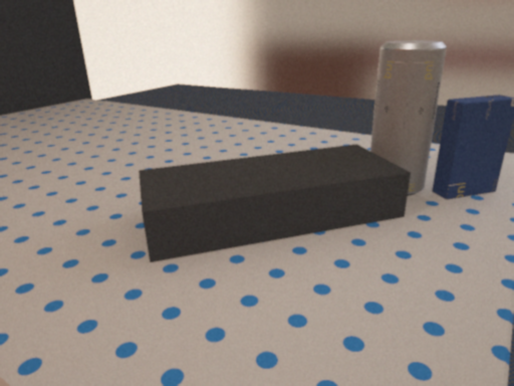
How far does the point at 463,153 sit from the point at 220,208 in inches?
around 8.7 inches
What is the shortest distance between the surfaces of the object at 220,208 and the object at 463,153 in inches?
around 2.2 inches
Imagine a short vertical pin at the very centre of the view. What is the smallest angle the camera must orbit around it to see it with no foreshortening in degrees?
around 24°
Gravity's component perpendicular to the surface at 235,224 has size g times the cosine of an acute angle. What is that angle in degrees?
around 90°
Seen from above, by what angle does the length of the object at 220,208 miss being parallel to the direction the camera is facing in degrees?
around 74°
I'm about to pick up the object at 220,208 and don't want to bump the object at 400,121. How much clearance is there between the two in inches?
around 0.2 inches
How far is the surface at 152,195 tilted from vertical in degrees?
around 90°
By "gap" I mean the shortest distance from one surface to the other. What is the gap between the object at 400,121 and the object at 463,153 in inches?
around 0.3 inches
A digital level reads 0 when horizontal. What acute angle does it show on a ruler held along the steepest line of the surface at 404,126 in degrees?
around 90°
